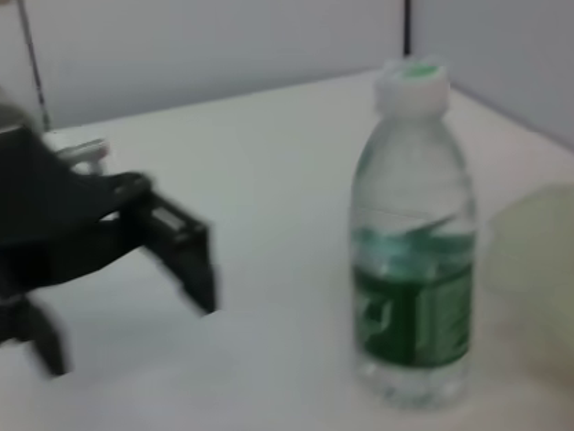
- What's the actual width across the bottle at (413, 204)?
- 0.056 meters
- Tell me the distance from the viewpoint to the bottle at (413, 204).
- 0.382 meters
